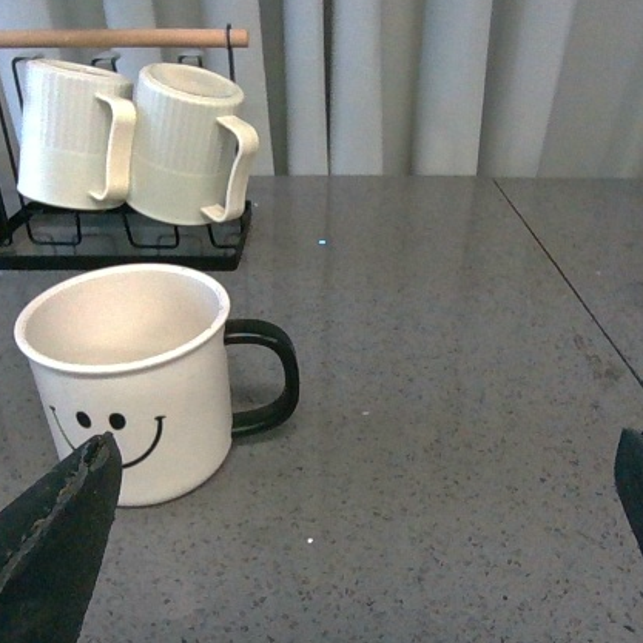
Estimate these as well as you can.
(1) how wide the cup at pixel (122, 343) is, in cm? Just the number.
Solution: 11
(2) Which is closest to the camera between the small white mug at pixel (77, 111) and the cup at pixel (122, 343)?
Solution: cup
